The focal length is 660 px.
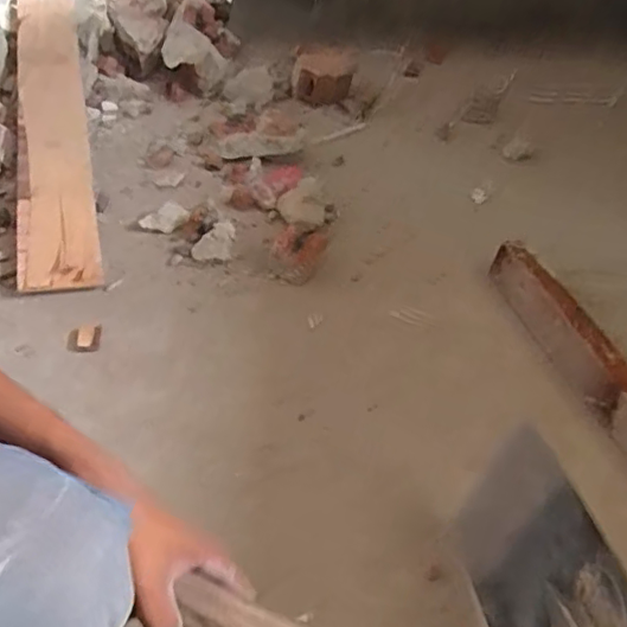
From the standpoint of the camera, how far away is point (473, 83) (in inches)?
51.48

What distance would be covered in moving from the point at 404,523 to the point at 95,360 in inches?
15.01

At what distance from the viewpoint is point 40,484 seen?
0.30 meters

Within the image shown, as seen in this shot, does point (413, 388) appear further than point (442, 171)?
No

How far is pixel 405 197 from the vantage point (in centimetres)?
111.3

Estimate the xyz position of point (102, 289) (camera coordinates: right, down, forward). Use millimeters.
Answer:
(-263, -29, 818)

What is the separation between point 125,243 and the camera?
0.90 meters

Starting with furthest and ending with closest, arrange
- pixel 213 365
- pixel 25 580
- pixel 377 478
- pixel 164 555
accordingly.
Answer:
pixel 213 365, pixel 377 478, pixel 164 555, pixel 25 580

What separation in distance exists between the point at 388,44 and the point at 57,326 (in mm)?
846

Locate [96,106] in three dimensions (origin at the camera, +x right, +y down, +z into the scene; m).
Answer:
(-0.364, -0.345, 1.119)

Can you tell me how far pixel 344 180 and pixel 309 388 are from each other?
1.453ft

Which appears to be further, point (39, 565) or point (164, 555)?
point (164, 555)

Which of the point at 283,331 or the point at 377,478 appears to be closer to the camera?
the point at 377,478

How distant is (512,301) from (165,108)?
2.172ft

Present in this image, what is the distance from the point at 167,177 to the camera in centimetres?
99.7

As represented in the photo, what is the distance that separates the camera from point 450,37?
1236 millimetres

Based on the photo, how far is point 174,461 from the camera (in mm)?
638

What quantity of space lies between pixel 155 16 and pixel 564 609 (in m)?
1.20

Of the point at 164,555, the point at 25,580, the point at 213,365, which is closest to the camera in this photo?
the point at 25,580

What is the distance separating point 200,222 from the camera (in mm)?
894

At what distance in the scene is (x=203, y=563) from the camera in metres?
0.41

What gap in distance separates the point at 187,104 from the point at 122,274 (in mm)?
429

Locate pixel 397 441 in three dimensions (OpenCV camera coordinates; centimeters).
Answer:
(8.9, 13.6, 69.5)
